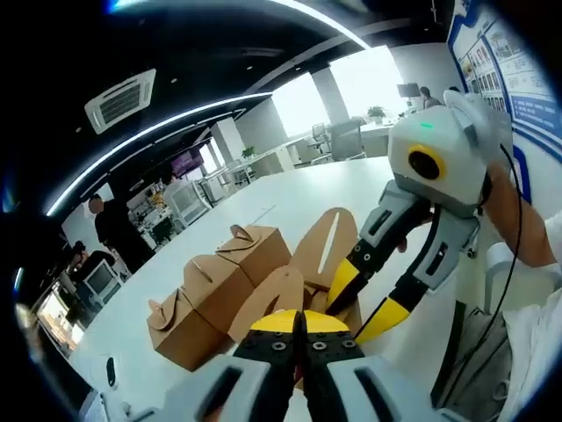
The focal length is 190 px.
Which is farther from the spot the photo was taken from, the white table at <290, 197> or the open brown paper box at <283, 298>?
The white table
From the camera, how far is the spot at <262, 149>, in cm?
Roughly 556.5 centimeters
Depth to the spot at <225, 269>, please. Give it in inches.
Roughly 10.3 inches
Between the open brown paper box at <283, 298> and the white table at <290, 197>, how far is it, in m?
Roughly 0.583 meters
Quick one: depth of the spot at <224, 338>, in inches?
Roughly 9.6 inches
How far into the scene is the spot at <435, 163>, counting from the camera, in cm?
Roughly 8.3 centimeters
